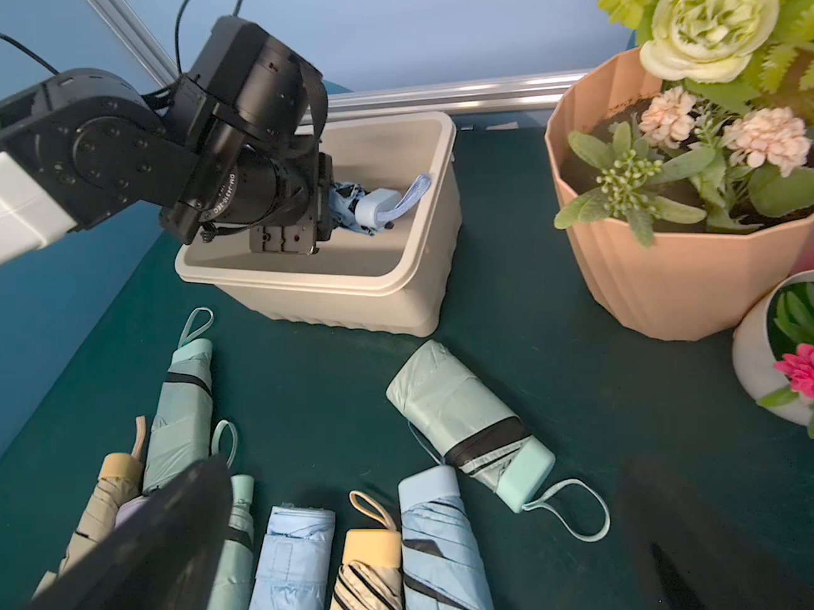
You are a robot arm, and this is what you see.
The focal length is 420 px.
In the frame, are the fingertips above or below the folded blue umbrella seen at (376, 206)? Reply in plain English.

In the frame, the fingertips are below the folded blue umbrella seen at (376, 206).

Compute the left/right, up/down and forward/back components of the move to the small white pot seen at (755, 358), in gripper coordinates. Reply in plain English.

Measured from the fingertips in the gripper's own frame, the small white pot seen at (755, 358) lies 9.6 in to the right, 4.4 in down and 7.0 in forward.

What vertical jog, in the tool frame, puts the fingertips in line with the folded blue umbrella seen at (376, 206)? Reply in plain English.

The TCP, moving up or down in the end effector's frame to center on the folded blue umbrella seen at (376, 206), needs to go 2.1 in down.

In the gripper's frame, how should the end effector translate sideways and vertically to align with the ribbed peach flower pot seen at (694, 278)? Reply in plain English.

Aligning the claw with the ribbed peach flower pot seen at (694, 278) in the gripper's own frame takes 7.2 in to the right and 2.1 in down.

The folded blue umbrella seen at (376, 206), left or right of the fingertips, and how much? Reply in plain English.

The TCP must translate sideways to align with the folded blue umbrella seen at (376, 206), by 1.6 in to the left.

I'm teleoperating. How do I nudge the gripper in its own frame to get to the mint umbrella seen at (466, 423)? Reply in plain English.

Using the gripper's own axes, the move from the fingertips to the mint umbrella seen at (466, 423) is 1.7 in to the right, 8.4 in down and 8.4 in forward.

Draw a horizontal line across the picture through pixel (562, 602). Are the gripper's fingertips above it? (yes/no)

Yes.

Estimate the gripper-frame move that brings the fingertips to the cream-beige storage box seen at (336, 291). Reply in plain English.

Measured from the fingertips in the end effector's frame, the cream-beige storage box seen at (336, 291) lies 3.0 in to the left, 4.5 in down and 10.5 in forward.

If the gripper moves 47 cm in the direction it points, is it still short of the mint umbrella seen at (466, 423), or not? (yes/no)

No.

